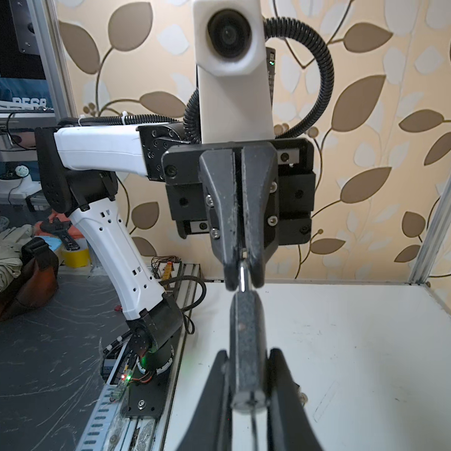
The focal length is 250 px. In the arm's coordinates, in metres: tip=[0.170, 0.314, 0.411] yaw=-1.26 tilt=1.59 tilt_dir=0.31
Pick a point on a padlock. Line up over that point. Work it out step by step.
Padlock: at (247, 343)
Going straight down, the gripper lands at: (248, 363)
Gap right in the image ~ -0.002 m
Gap up in the image ~ -0.009 m (measured in the arm's xy plane; from this camera angle, the point appears above the landing spot)
Image right, in the arm's axes = (cos(yaw), sin(yaw)) = (cos(-1.26), sin(-1.26)) = (0.306, -0.952)
Image up, in the arm's axes = (-sin(yaw), cos(yaw)) = (0.952, 0.306)
Move = gap right * image right + gap up * image up = -0.002 * (0.306, -0.952) + (-0.009) * (0.952, 0.306) = (-0.009, -0.001) m
New position = tip + move = (0.170, 0.314) + (-0.009, -0.001) = (0.161, 0.313) m
Distance to move = sqrt((-0.009)**2 + (-0.001)**2) = 0.009 m
Lined up before the move (within 0.02 m)? 0.009 < 0.02, so yes
